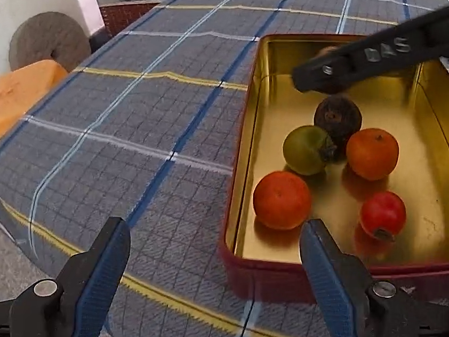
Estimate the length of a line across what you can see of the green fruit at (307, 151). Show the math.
Actual size ≈ 3.5 cm
Endpoints: (286, 136), (327, 165)
Apparent size = √((327 − 286)² + (165 − 136)²) = 50 px
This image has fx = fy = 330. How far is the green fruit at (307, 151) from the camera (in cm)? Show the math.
Depth = focal length × actual size / apparent size = 330 × 3.5 / 50 = 23.1 cm
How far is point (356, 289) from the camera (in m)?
0.073
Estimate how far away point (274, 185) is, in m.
0.197
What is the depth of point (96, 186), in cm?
26.1
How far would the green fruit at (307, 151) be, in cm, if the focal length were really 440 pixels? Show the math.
Depth = focal length × actual size / apparent size = 440 × 3.5 / 50 = 30.8 cm
